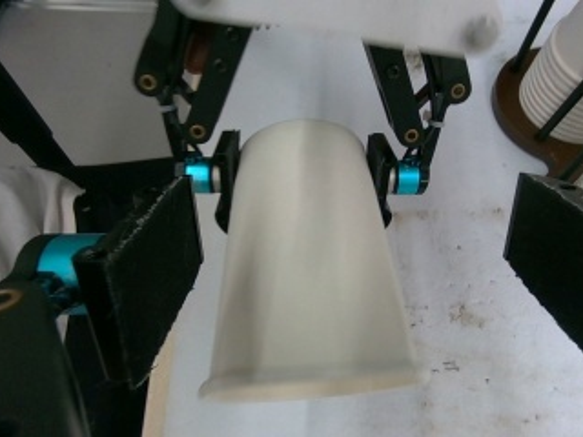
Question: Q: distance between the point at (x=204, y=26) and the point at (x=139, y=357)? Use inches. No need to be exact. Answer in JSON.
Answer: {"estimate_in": 4}

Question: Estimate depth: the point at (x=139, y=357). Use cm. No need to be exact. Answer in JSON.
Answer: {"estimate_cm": 8}

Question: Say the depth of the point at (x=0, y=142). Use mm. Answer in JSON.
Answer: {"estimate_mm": 1116}

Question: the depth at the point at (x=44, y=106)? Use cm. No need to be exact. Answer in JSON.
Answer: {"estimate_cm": 121}

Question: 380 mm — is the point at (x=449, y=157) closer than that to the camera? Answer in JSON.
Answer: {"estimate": true}

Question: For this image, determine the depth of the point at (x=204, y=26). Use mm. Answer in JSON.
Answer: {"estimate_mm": 139}

